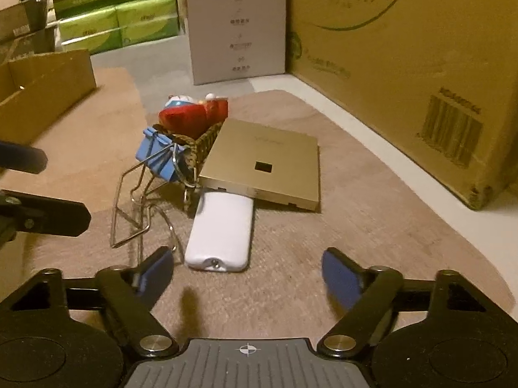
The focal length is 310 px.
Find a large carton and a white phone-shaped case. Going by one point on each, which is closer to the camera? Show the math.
Large carton: pixel (34, 90), depth ~ 30.8 cm
White phone-shaped case: pixel (218, 243), depth ~ 19.2 cm
Compare the depths: 19.2 < 30.8
Closer to the camera: white phone-shaped case
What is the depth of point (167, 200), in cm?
23.7
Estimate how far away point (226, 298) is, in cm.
17.2
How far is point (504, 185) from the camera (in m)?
0.22
